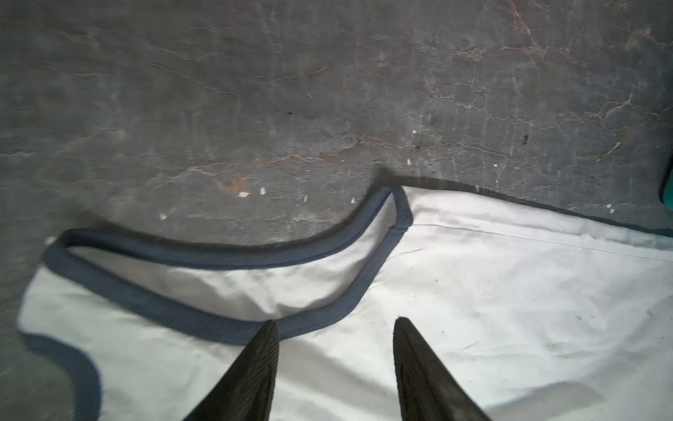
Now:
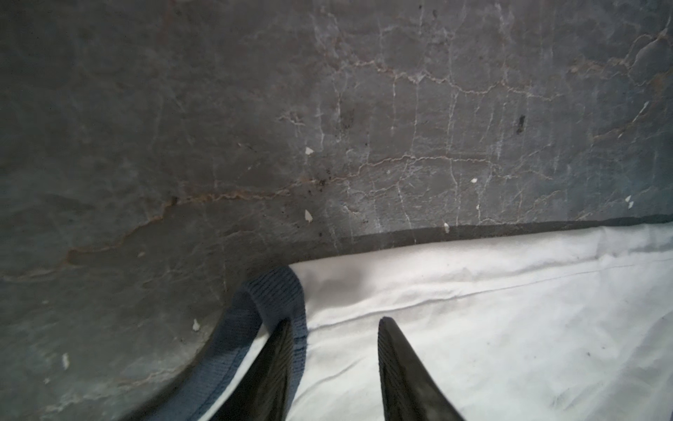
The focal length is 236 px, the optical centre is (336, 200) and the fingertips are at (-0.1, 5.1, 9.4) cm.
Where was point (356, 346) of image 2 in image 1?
[424, 239]
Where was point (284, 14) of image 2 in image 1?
[414, 74]
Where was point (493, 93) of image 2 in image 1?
[509, 120]
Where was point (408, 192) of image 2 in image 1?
[457, 162]
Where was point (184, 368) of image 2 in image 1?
[343, 221]
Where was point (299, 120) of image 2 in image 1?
[412, 117]
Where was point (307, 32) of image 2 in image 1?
[422, 82]
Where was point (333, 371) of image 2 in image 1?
[410, 248]
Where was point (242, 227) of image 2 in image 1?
[381, 159]
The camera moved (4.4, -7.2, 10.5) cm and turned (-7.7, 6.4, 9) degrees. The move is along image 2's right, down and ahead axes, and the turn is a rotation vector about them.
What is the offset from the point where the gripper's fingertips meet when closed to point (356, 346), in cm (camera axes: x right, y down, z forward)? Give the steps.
In image 1: (424, 239)
Lens distortion: small
Corrected for the turn = (424, 239) rotated by (7.7, -6.4, -9) degrees = (397, 195)
Disparity in y = 195 - 346 = -151 px
Pixels from centre = 195 - 200 = -5 px
Depth = (focal length · move down - pixels from centre · move ahead) / disparity = (236 · (-7.2) - (-5) · 10.5) / (-151) = (-1699.2 - (-52.5)) / (-151) = -1646.7 / (-151) = 10.9 cm
Right of the camera ≈ 0.9 cm
Down from the camera ≈ 6.3 cm
From the fingertips = (right, down, depth) - fingertips = (0.9, 6.3, 10.9) - (-0.1, 5.1, 9.4) = (1.0, 1.2, 1.5) cm
Between the fingers? maybe
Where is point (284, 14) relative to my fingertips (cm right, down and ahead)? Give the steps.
In image 1: (414, 74)
Lens distortion: small
Corrected for the turn = (414, 74) rotated by (7.7, -6.4, -9) degrees = (367, 24)
Disparity in x = 367 - 284 = 83 px
Pixels from centre = 367 - 336 = 31 px
Depth = (focal length · move right - pixels from centre · move ahead) / disparity = (236 · 4.4 - 31 · 10.5) / 83 = (1038.4 - 325.5) / 83 = 712.9 / 83 = 8.6 cm
Right of the camera ≈ -1.9 cm
Down from the camera ≈ -6.3 cm
From the fingertips = (right, down, depth) - fingertips = (-1.9, -6.3, 8.6) - (-0.1, 5.1, 9.4) = (-1.8, -11.4, -0.8) cm
Between the fingers? no
